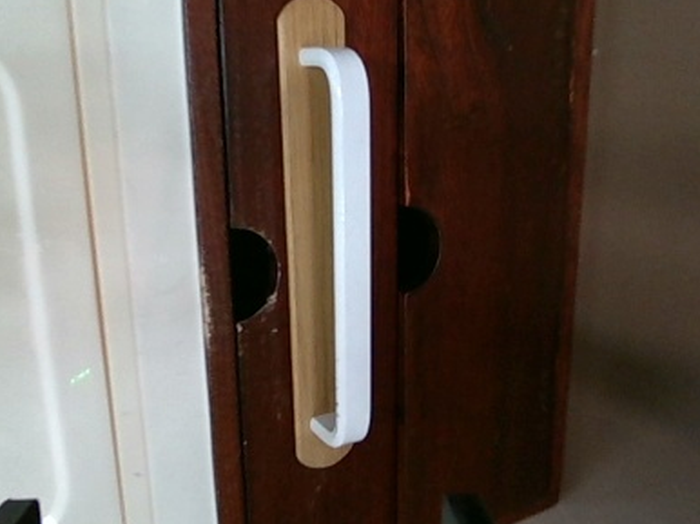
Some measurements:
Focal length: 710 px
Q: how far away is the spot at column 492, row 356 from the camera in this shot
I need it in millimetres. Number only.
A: 372
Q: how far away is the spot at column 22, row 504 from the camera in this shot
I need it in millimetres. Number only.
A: 136
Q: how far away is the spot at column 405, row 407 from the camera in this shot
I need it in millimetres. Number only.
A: 351
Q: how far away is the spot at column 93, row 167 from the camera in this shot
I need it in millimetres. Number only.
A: 252
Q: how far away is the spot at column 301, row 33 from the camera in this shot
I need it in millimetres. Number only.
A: 275
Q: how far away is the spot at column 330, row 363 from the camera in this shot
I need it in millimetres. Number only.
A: 319
